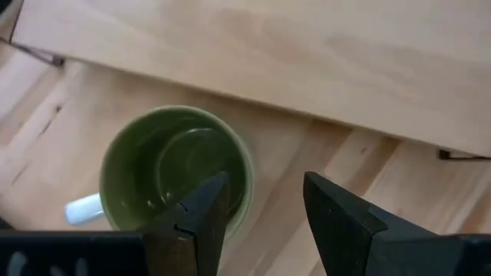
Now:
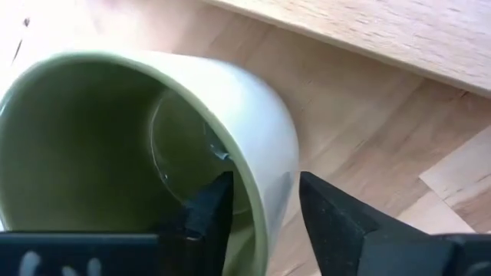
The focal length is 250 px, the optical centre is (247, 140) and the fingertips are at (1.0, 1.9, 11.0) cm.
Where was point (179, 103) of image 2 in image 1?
[180, 143]
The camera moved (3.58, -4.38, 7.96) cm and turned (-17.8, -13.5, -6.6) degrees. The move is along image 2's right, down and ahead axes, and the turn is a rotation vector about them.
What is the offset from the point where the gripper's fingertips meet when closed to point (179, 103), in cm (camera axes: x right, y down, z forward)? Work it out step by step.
Match in image 1: (180, 143)
Lens distortion: small
With the camera's turn undone = (180, 143) rotated by (17.8, 13.5, 6.6) degrees = (244, 60)
Disparity in x = 244 - 179 = 65 px
Pixels from centre = 244 - 247 = -3 px
Depth = (focal length * move right - pixels from centre * move ahead) / disparity = (250 * 3.58 - (-3) * 7.96) / 65 = (895 - (-23.88)) / 65 = 918.88 / 65 = 14.1 cm
Right of the camera = (x - centre x) * depth / focal length = (179 - 247) * 14.1 / 250 = -3.8 cm
Down from the camera = (y - centre y) * depth / focal length = (103 - 140) * 14.1 / 250 = -2.1 cm
From the fingertips = (right, down, depth) - fingertips = (-3.8, -2.1, 14.1) - (1.0, 1.9, 11.0) = (-4.8, -4.0, 3.1) cm
Between the fingers? no
